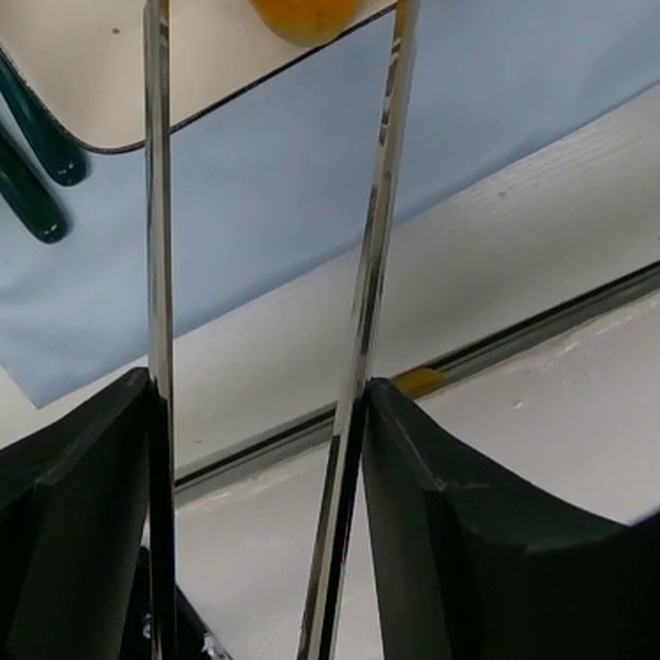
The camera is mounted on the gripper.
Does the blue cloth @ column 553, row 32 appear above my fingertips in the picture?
Yes.
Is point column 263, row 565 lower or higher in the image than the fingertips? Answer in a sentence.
In the image, point column 263, row 565 appears lower than the fingertips.
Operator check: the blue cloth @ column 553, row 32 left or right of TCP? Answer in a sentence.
For the blue cloth @ column 553, row 32, it's right.
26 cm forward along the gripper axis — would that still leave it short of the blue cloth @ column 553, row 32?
no
